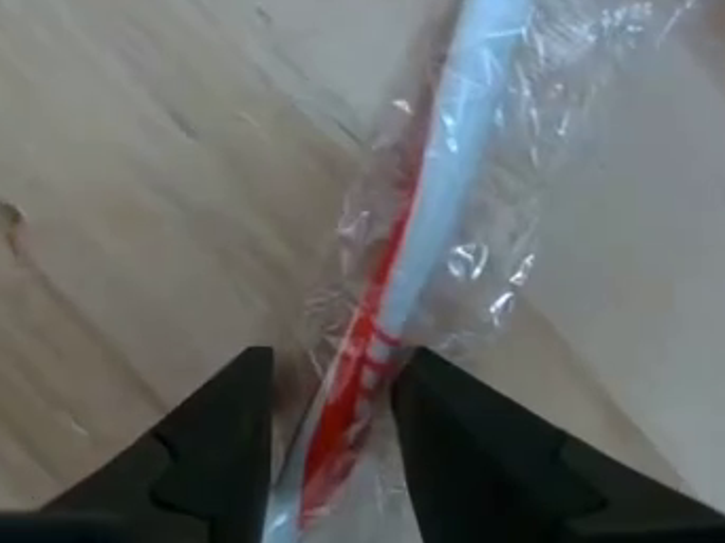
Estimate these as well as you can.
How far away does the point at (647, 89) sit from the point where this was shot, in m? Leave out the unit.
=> 0.081
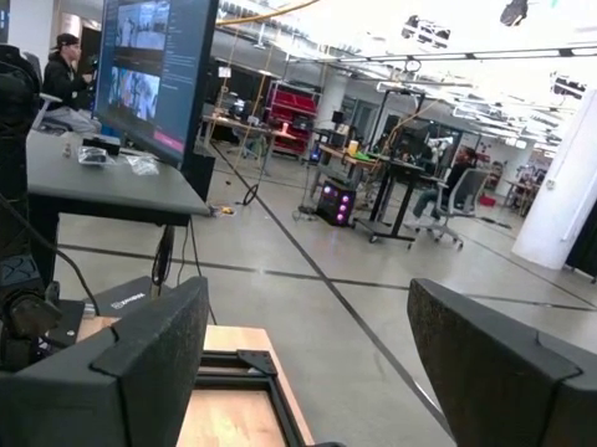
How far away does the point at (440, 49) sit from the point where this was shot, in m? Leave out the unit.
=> 5.203
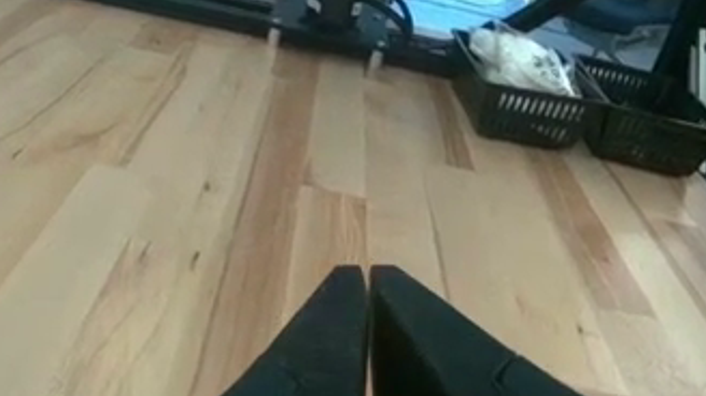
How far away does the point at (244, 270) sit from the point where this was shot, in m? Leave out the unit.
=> 0.378
